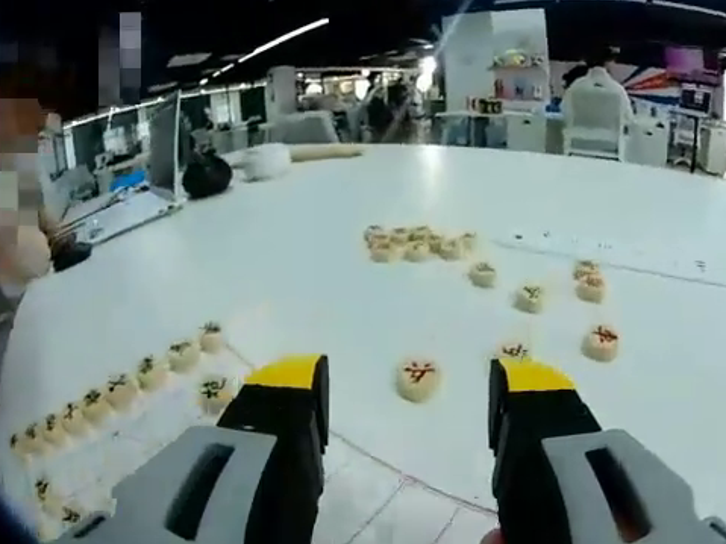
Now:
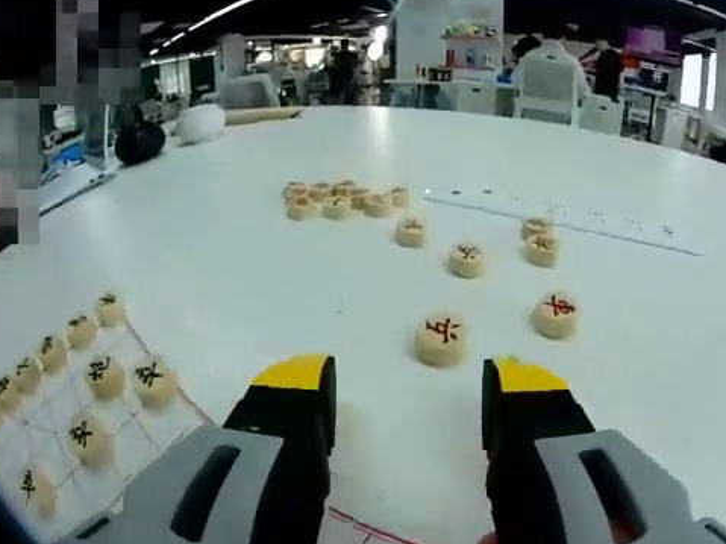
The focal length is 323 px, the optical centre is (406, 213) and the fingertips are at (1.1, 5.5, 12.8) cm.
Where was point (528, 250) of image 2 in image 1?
[580, 289]
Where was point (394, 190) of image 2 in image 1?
[465, 235]
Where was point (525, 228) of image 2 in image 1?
[577, 269]
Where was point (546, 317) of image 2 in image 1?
[593, 345]
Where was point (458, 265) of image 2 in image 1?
[525, 303]
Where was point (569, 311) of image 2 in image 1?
[612, 339]
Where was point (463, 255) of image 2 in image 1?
[528, 294]
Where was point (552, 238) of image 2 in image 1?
[600, 278]
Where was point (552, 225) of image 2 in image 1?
[600, 265]
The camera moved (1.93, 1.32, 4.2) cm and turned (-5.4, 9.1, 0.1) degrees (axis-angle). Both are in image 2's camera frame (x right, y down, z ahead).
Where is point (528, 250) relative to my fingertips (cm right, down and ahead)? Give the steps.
Same point in image 1: (580, 289)
Lens distortion: too large to triangulate
Depth by eye ~ 22.6 cm
Right of the camera ~ 9.0 cm
Down from the camera ~ 2.8 cm
Offset = (right, down, depth) - fingertips = (9.0, 2.8, 22.6) - (1.1, 5.5, 12.8) = (7.9, -2.7, 9.8) cm
Would the fingertips close on that exact spot? no
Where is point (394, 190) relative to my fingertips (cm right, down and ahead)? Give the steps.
Same point in image 1: (465, 235)
Lens distortion: small
Without the rotation = (465, 235) rotated by (5.4, -9.1, -0.1) degrees = (413, 204)
Shift in x = 413 - 394 = 19 px
Pixels from centre = 413 - 406 = 7 px
Depth = (focal length * move right - pixels from centre * move ahead) / shift = (323 * 1.93 - 7 * 4.2) / 19 = (623.39 - 29.4) / 19 = 593.99 / 19 = 31.3 cm
Right of the camera = (x - centre x) * depth / focal length = (394 - 406) * 31.3 / 323 = -1.2 cm
Down from the camera = (y - centre y) * depth / focal length = (190 - 213) * 31.3 / 323 = -2.2 cm
Offset = (right, down, depth) - fingertips = (-1.2, -2.2, 31.3) - (1.1, 5.5, 12.8) = (-2.3, -7.7, 18.5) cm
Would the fingertips close on that exact spot? no
